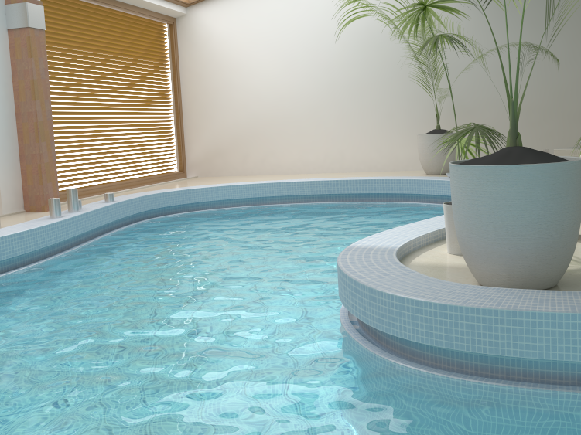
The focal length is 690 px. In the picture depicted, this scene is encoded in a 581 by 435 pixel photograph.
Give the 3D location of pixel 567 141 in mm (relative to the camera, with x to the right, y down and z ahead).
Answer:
(4517, -1236, 11082)

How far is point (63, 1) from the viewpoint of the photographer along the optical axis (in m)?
9.93

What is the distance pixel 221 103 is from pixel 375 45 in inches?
120

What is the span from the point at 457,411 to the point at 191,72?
36.2ft

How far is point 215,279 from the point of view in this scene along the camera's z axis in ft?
17.3

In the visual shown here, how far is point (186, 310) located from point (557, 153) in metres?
5.80

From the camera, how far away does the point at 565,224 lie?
10.7ft

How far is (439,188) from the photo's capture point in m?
9.01

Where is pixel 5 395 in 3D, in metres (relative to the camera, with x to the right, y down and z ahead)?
(-1.28, 0.80, 3.12)

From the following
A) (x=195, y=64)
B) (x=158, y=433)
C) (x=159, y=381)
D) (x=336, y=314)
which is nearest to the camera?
(x=158, y=433)

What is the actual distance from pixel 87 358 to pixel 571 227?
2.52 meters

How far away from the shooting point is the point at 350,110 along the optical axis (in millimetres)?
12066

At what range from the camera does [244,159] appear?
12.8 m

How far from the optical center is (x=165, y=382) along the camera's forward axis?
10.4ft

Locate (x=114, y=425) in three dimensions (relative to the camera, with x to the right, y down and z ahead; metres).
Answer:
(-0.69, 0.82, 2.74)

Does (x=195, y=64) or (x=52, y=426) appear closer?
(x=52, y=426)

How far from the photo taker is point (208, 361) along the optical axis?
11.2 feet

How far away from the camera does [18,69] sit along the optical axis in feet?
26.8

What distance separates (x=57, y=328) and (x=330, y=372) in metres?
1.86

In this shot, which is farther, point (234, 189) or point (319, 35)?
point (319, 35)

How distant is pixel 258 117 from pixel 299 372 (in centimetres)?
974

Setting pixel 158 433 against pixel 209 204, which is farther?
pixel 209 204

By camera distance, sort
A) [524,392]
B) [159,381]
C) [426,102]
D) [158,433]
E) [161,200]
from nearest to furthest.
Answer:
[158,433], [524,392], [159,381], [161,200], [426,102]
